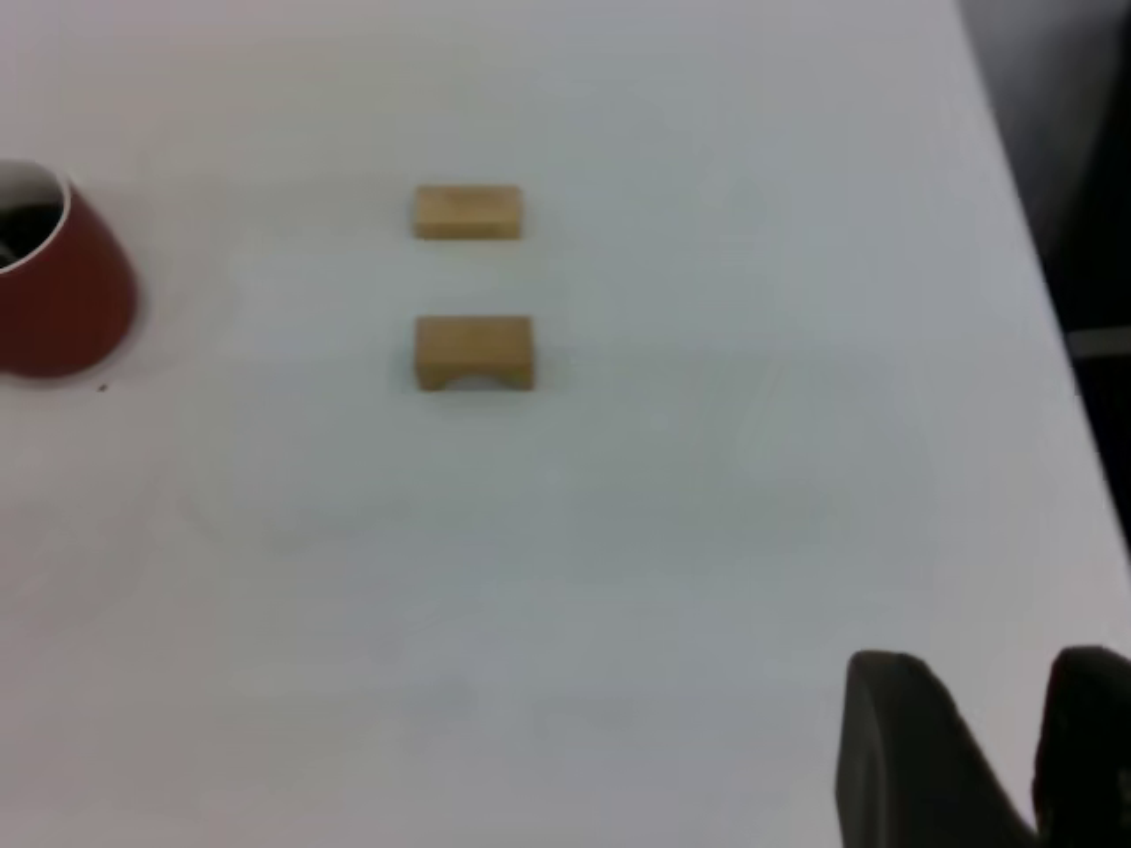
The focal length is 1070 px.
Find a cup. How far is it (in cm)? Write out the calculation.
Location: (53, 292)
Edge pixels: (68, 179), (68, 373)
Span in pixels = 373 - 179 = 194 px
Physical span ≈ 10.2 cm
Distance = focal length * physical span / span in pixels = 1070 * 10.2 / 194 = 56.3 cm
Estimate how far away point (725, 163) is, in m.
0.67
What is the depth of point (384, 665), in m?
0.50
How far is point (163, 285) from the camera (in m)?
0.62
